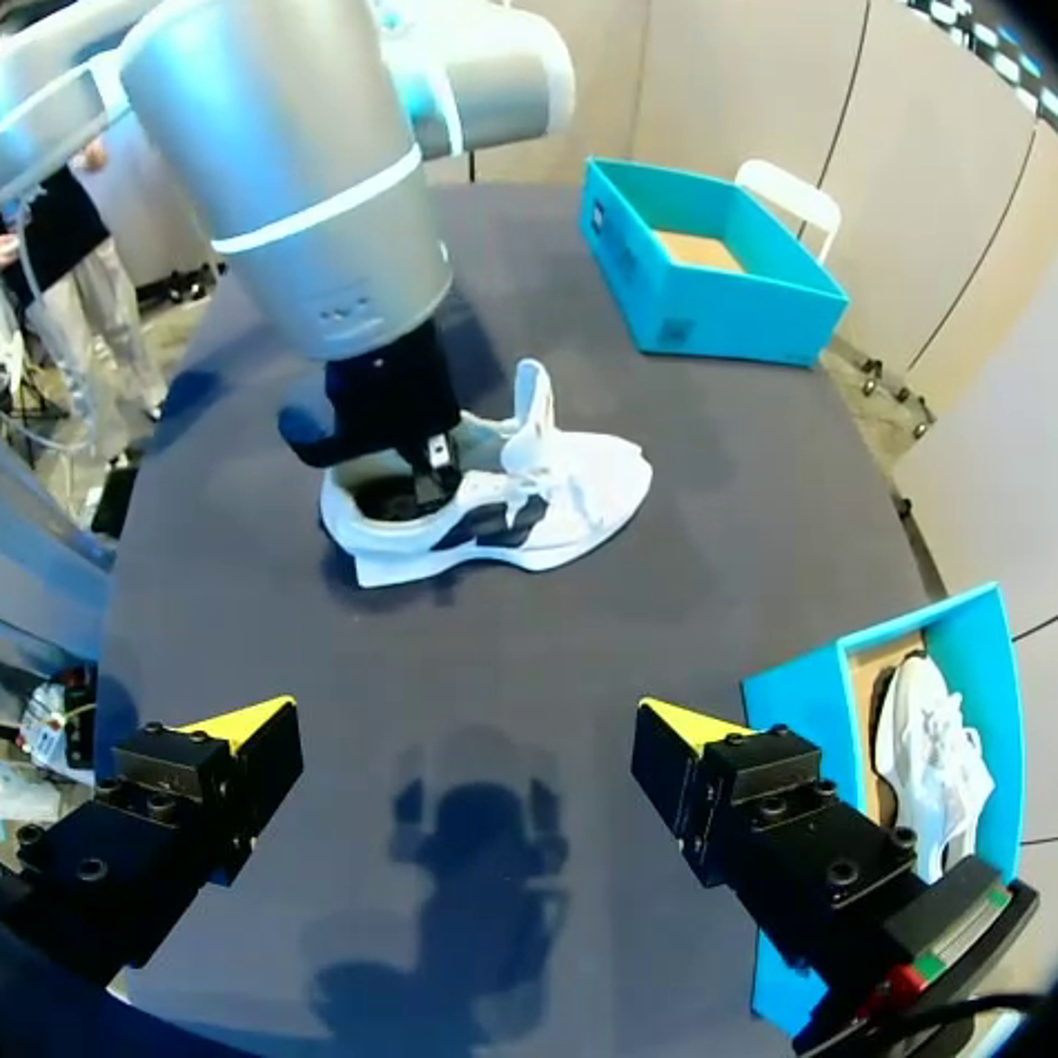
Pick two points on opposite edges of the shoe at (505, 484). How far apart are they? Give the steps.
True size ≈ 23.7 cm
Opposite edges: (358, 567), (595, 435)
Size in the image = √((595 − 358)² + (567 − 435)²) = 271 px
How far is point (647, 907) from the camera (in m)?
0.281
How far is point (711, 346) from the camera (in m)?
0.517
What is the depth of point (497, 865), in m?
0.308
